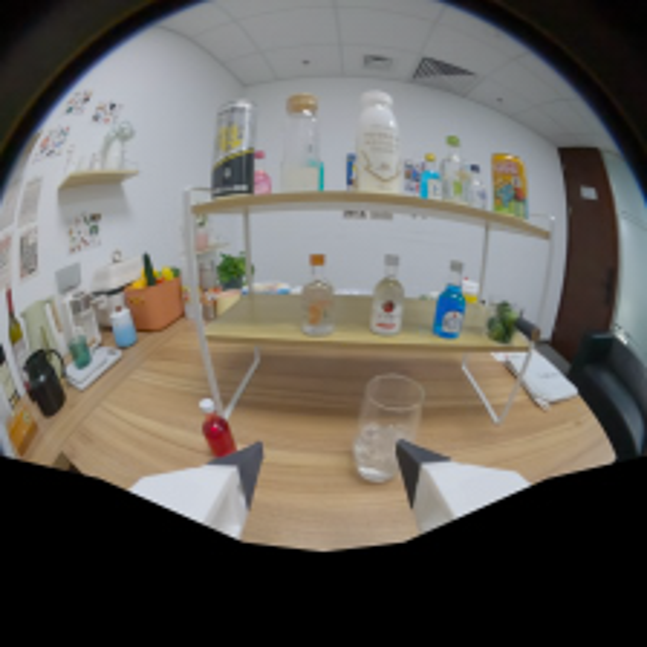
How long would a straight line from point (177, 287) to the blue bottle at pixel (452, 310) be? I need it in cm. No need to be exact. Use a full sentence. The estimated distance from the blue bottle at pixel (452, 310) to point (177, 287) is 80 cm.
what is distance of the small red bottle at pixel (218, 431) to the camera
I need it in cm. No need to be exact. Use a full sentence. Seen from the camera, the small red bottle at pixel (218, 431) lies at a depth of 28 cm.
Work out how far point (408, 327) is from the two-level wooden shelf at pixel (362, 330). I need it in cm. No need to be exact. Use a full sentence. The segment joining point (408, 327) and the two-level wooden shelf at pixel (362, 330) has a length of 7 cm.
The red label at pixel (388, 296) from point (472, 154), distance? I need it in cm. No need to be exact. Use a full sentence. A string stretched from the red label at pixel (388, 296) to point (472, 154) would measure 233 cm.
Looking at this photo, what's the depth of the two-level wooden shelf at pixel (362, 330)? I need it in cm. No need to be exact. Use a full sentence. The two-level wooden shelf at pixel (362, 330) has a depth from the camera of 33 cm.
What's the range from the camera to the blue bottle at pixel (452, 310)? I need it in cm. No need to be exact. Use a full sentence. The distance between the lens and the blue bottle at pixel (452, 310) is 29 cm.
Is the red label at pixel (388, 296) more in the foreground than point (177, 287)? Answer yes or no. yes
